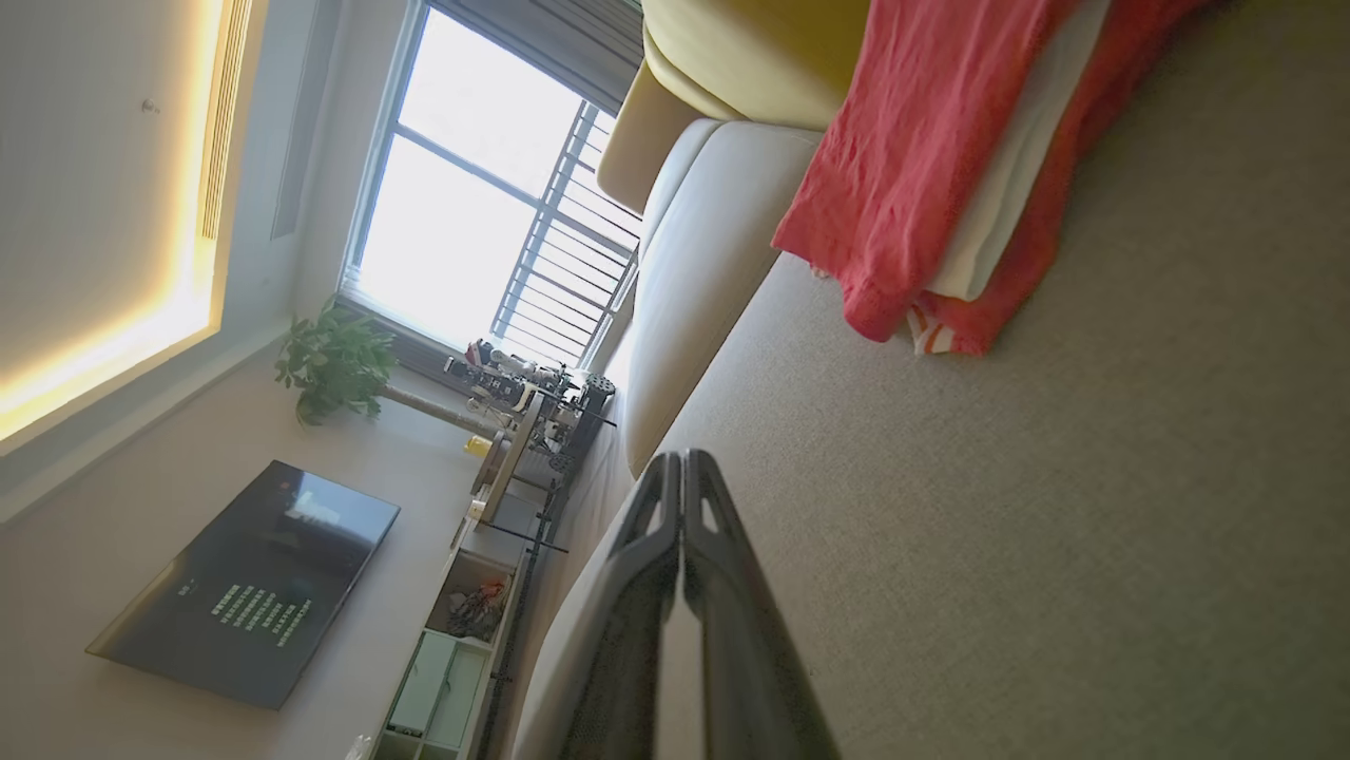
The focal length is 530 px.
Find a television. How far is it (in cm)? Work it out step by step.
Position in the image: (223, 626)
Endpoints: (181, 682), (307, 473)
Size in pixels = √((307 - 181)² + (682 - 473)²) = 244 px
Actual size ≈ 100.1 cm
Depth = focal length · actual size / size in pixels = 530 · 100.1 / 244 = 217.4 cm
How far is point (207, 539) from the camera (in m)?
2.21
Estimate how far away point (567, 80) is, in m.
3.31
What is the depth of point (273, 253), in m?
3.38
